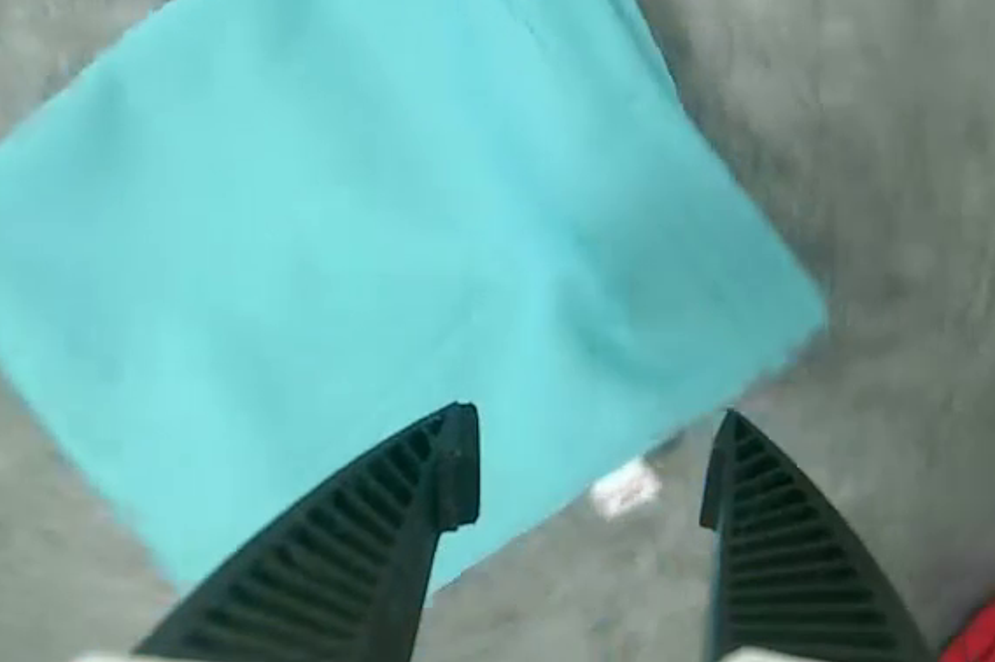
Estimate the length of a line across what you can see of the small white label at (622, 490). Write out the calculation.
True span ≈ 1.8 cm
Endpoints: (593, 505), (654, 474)
Apparent span = √((654 − 593)² + (505 − 474)²) = 68 px
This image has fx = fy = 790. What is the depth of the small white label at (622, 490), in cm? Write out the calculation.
Distance = focal length × true span / apparent span = 790 × 1.8 / 68 = 20.9 cm
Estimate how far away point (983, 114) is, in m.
0.199
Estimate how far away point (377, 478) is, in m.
0.112
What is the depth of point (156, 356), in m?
0.203
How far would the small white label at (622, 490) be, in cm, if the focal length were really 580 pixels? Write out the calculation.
Distance = focal length × true span / apparent span = 580 × 1.8 / 68 = 15.4 cm
